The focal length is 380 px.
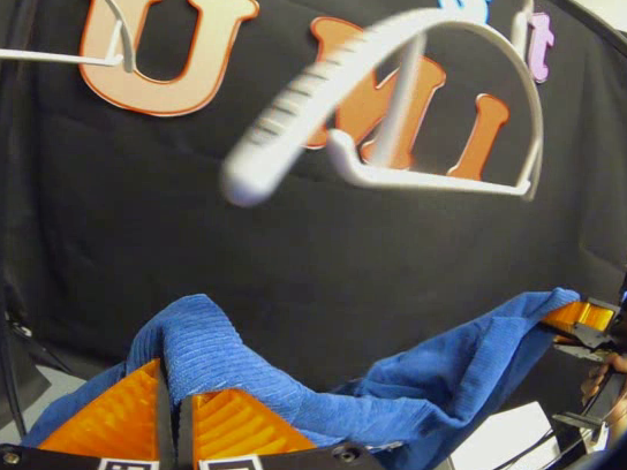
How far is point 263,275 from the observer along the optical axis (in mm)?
898

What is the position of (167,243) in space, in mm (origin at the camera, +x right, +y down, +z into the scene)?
(-322, 26, 776)

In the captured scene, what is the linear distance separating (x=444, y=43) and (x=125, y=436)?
0.91 metres

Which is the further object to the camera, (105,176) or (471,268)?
(471,268)

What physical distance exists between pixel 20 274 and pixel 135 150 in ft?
1.63

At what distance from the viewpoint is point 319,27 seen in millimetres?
615

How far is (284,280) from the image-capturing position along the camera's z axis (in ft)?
3.03

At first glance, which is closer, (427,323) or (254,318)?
(254,318)

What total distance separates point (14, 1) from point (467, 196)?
117.4 centimetres

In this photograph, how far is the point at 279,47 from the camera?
61.3cm

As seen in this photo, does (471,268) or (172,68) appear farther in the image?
(471,268)

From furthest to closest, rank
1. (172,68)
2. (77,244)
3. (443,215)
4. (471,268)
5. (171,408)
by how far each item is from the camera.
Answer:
(471,268) > (443,215) > (77,244) > (172,68) > (171,408)

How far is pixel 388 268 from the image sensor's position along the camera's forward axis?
100.9cm

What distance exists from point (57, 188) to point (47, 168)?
54 millimetres

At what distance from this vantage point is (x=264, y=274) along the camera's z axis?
89.7 cm

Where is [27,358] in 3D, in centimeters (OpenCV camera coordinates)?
(-76.3, 45.4, 77.1)

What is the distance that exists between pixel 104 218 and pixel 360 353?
36.89 inches

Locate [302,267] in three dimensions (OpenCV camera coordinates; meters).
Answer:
(-0.024, 0.092, 0.917)

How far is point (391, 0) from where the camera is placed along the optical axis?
2.074ft

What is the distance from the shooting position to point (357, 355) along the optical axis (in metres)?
1.20

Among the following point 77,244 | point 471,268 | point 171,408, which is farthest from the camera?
point 471,268

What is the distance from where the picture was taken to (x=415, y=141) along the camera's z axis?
0.81 m

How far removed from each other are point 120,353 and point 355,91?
3.281ft
